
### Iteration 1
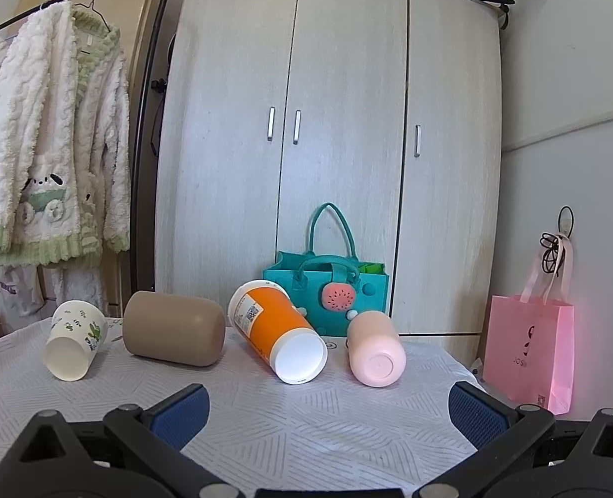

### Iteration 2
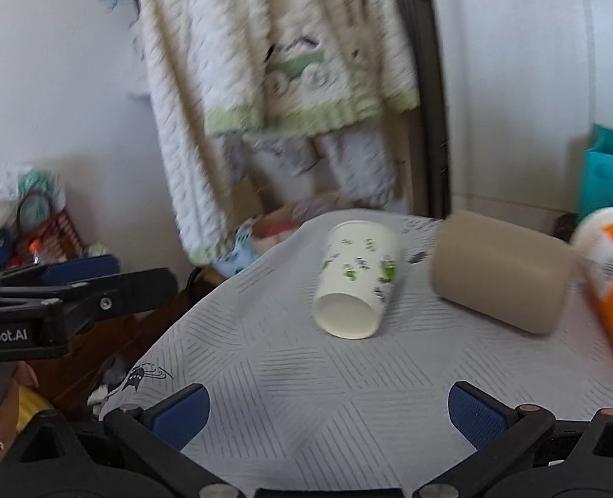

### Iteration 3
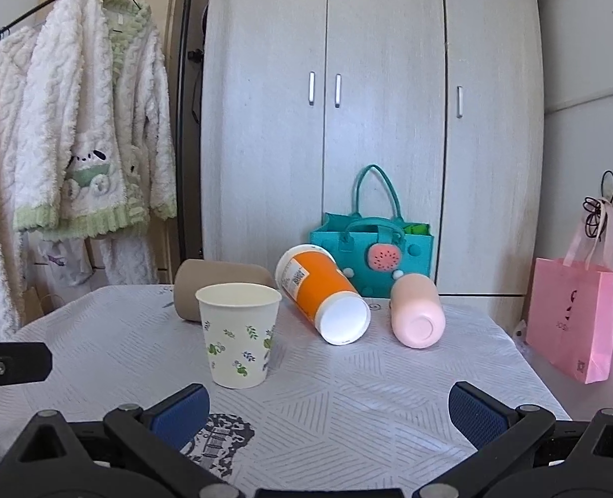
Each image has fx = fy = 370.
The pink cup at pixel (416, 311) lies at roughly thirty-seven centimetres from the camera.
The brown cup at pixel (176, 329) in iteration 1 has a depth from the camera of thirty-seven centimetres.
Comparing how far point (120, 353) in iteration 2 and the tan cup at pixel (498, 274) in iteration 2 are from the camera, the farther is point (120, 353) in iteration 2.
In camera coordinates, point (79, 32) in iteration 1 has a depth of sixty-nine centimetres.
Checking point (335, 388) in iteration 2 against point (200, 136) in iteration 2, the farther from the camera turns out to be point (200, 136) in iteration 2.
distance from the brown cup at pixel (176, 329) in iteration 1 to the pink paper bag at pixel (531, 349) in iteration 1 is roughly eighty centimetres
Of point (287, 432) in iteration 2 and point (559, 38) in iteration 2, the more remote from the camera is point (559, 38) in iteration 2.
